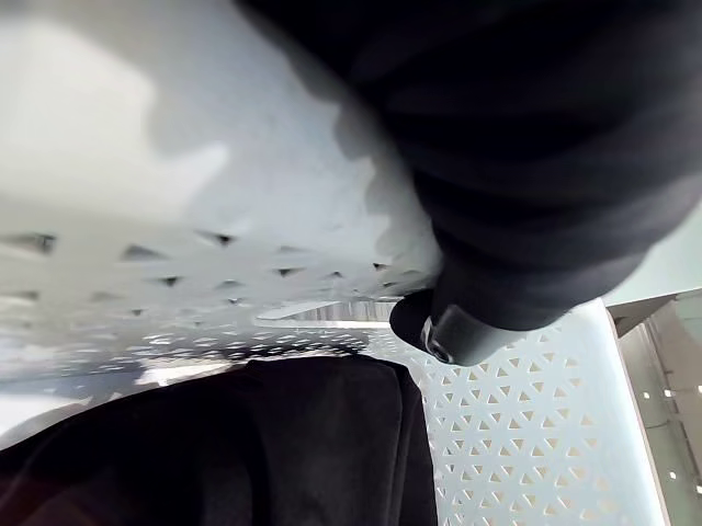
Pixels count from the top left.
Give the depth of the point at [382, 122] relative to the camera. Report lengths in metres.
0.060 m

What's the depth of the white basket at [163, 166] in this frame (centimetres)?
4.5 cm

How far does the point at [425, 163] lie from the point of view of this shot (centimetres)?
6.2 cm

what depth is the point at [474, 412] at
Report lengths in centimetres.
20.8 cm

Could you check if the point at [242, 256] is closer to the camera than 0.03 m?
no

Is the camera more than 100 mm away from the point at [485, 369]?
yes

